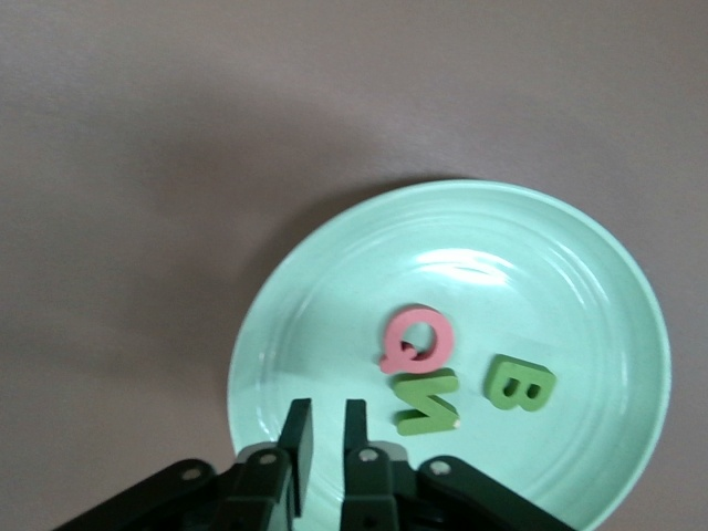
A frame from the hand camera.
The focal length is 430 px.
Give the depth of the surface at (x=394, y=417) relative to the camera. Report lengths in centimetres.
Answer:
~21.0 cm
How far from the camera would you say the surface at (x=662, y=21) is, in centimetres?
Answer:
~18.2 cm
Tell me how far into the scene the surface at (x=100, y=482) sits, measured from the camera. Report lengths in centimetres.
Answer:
~21.4 cm
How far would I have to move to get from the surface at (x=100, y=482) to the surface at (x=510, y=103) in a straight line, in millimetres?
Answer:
~269 mm
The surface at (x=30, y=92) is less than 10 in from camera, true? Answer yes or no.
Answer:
yes
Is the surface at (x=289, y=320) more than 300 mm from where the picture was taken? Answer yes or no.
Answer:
no
